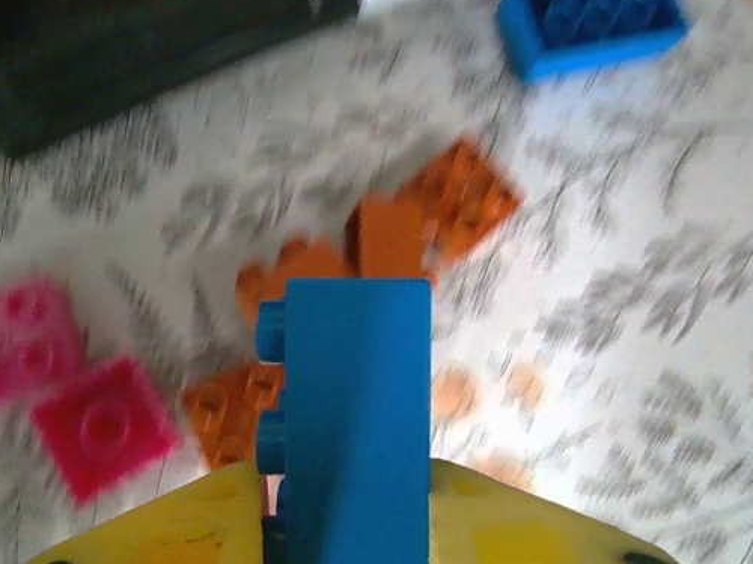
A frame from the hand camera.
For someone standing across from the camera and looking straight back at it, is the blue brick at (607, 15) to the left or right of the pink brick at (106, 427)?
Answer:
left
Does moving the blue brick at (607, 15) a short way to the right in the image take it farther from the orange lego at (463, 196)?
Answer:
yes
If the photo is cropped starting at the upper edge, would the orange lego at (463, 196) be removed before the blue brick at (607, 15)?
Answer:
no
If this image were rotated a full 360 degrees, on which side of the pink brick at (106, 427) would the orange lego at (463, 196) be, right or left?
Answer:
right
